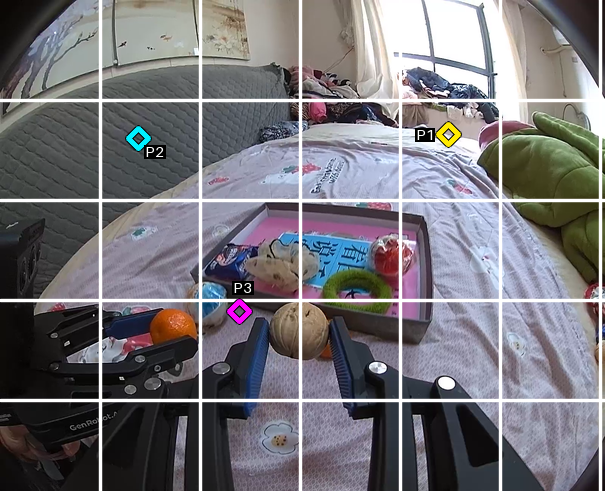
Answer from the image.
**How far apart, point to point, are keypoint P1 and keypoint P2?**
Between keypoint P1 and keypoint P2, the distance is 112.2 in.

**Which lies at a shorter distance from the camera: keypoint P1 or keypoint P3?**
Between keypoint P1 and keypoint P3, the one that comes first in depth is keypoint P3.

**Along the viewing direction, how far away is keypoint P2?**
The z-distance from the camera to keypoint P2 is 24.3 in.

